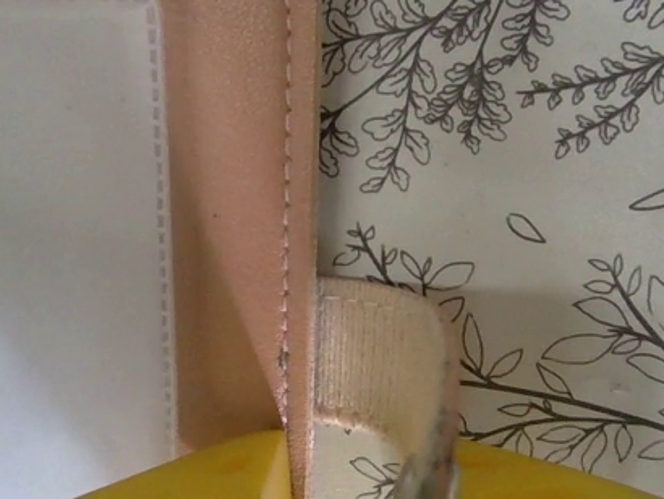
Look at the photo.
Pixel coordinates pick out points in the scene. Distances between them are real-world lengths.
Point (436, 183) and point (358, 467) are 44 mm apart.
The 3D distance between point (395, 23) and point (198, 67) comes to 26 mm.
The depth at point (188, 391) is 92 mm.
